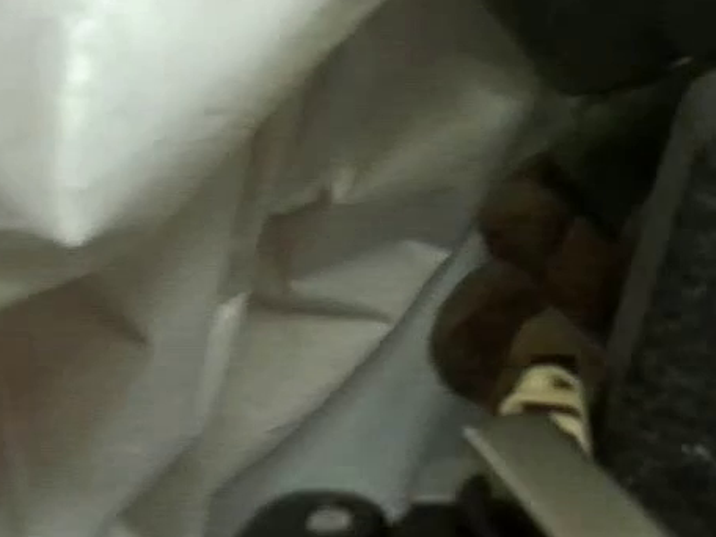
**Question:** Of the surface at column 683, row 0 and the surface at column 209, row 339, which is a longer way from the camera? Reply in plain English.
**Answer:** Of the pair the surface at column 683, row 0 and the surface at column 209, row 339, the one farther out is the surface at column 209, row 339.

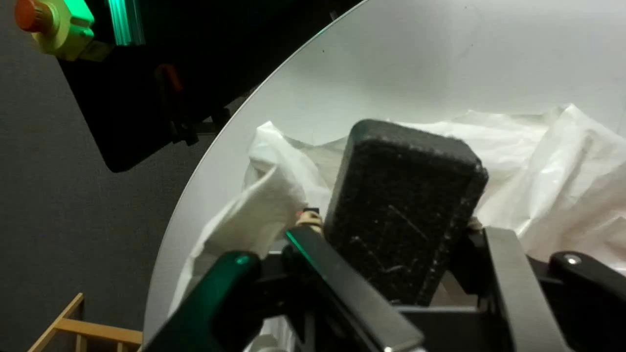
**Question:** Of the surface at column 264, row 87 and the surface at column 87, row 215, which is a longer way from the camera? Reply in plain English.
**Answer:** Of the pair the surface at column 264, row 87 and the surface at column 87, row 215, the one farther out is the surface at column 87, row 215.

